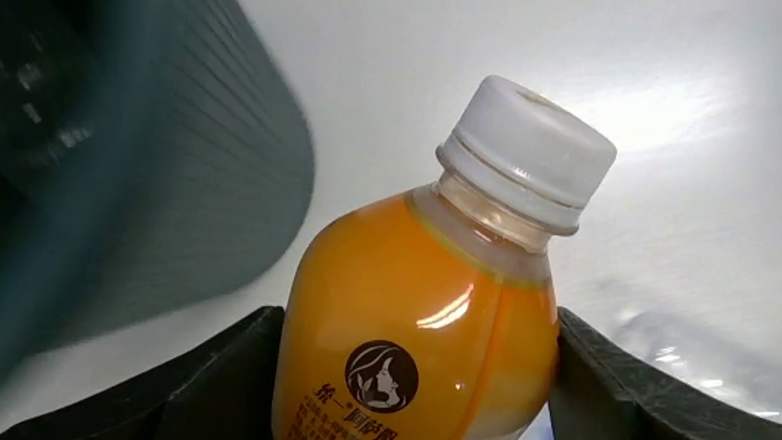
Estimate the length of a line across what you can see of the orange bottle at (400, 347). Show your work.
Real size ~ 5.5 cm
Endpoints: (286, 316), (548, 388)
Apparent size = sqrt((548 - 286)**2 + (388 - 316)**2) = 272 px
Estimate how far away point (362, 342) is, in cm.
10.1
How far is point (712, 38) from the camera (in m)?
0.35
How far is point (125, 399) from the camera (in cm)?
8.7
